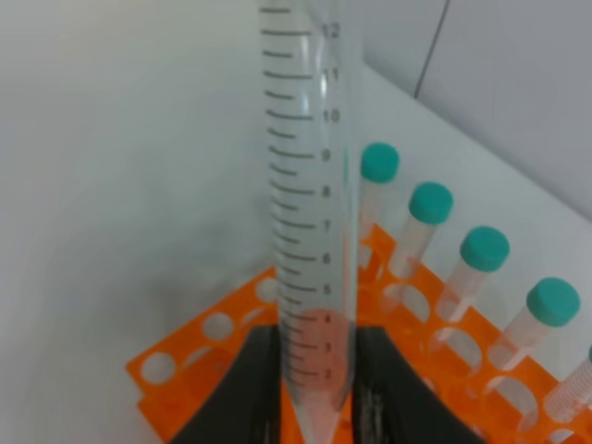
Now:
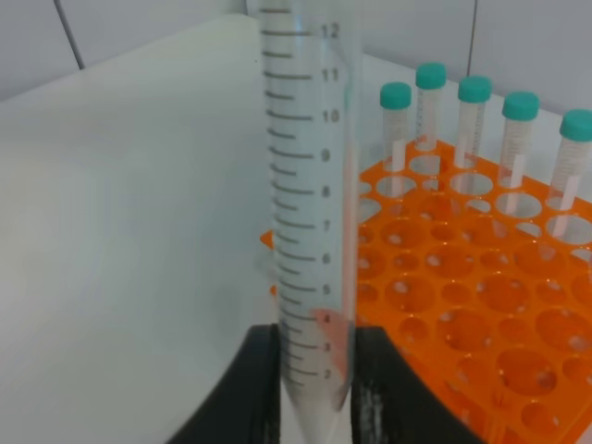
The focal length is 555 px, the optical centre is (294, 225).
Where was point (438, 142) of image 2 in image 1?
[373, 227]
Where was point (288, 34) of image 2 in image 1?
moved
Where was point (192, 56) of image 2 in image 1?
out of view
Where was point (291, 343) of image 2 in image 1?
moved
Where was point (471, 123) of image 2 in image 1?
[418, 240]
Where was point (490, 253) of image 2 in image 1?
hidden
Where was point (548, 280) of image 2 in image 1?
out of view
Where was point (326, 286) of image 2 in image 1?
moved
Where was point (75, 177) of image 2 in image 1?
out of view
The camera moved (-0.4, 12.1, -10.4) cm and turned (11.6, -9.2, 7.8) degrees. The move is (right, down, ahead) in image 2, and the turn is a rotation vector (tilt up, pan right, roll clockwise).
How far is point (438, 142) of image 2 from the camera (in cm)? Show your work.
In image 1: (373, 227)
Lens distortion: small
Corrected for the turn = (373, 227) rotated by (-11.6, 9.2, -7.8) degrees = (477, 325)
Parallax in y = 325 − 142 = 183 px
Pixels from centre = 325 − 225 = 100 px
Depth = (focal length × move down − pixels from centre × move ahead) ÷ parallax = (555 × 12.1 − 100 × (-10.4)) ÷ 183 = (6715.5 − (-1040)) ÷ 183 = 7755.5 ÷ 183 = 42.4 cm
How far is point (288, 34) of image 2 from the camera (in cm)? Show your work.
In image 1: it moved, so can't triangulate
Depth by eye ≈ 8.9 cm
